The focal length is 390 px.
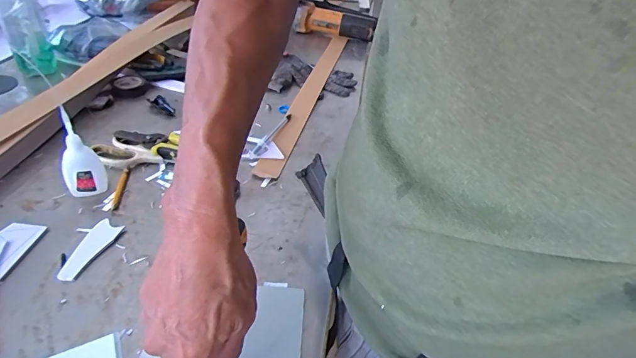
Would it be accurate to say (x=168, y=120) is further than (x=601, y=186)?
Yes

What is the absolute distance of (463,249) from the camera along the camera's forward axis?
0.221 m

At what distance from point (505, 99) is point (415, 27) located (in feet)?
0.202

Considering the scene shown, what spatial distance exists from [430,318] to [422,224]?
0.072 metres

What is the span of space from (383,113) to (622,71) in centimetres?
14.1

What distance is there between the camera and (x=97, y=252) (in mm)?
419

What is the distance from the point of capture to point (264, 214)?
19.34 inches

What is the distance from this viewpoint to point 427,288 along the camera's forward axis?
0.794 ft

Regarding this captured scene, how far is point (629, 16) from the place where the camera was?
0.398 ft

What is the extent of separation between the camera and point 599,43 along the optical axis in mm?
131

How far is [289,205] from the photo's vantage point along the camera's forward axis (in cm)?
50.9

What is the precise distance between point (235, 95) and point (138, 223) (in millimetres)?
256

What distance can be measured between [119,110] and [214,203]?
507 mm

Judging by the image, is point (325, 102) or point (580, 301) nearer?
point (580, 301)

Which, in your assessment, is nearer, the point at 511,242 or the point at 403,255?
the point at 511,242

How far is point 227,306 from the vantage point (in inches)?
10.05

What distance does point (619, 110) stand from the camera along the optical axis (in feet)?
0.450

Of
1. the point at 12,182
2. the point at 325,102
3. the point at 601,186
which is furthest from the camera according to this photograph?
the point at 325,102

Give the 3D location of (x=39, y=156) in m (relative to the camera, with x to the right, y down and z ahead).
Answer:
(-0.394, -0.032, 0.551)

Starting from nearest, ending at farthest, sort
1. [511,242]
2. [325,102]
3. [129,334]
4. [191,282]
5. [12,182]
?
[511,242], [191,282], [129,334], [12,182], [325,102]

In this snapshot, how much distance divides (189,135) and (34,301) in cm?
25.3

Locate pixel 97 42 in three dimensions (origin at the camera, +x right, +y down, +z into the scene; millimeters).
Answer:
(-448, -277, 790)

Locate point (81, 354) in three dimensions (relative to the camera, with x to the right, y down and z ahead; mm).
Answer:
(-201, 149, 331)
